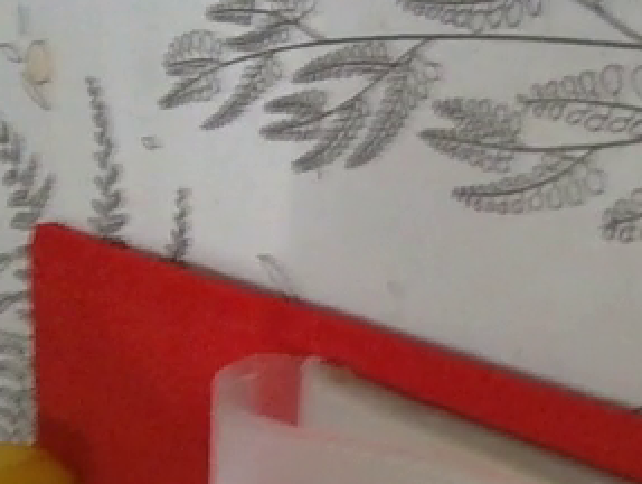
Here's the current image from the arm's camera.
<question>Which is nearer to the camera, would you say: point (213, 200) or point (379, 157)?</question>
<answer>Point (379, 157).</answer>
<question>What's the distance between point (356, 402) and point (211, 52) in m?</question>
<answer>0.053 m.</answer>
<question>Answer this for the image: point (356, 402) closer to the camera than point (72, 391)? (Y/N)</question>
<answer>Y.</answer>
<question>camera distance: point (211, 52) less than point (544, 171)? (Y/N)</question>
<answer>N.</answer>
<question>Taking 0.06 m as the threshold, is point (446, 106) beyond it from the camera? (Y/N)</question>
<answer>Y.</answer>
